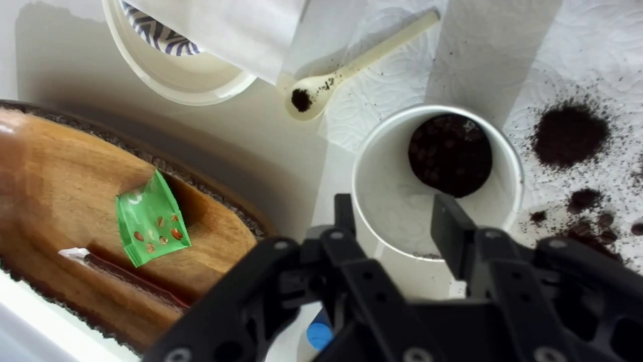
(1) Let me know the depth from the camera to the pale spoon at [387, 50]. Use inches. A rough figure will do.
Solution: 12
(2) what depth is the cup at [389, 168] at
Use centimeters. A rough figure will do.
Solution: 26
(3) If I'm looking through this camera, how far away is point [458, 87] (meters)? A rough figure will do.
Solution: 0.28
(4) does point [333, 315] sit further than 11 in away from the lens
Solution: No
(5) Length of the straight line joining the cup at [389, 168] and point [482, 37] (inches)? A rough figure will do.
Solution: 5
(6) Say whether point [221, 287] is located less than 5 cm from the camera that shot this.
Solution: No
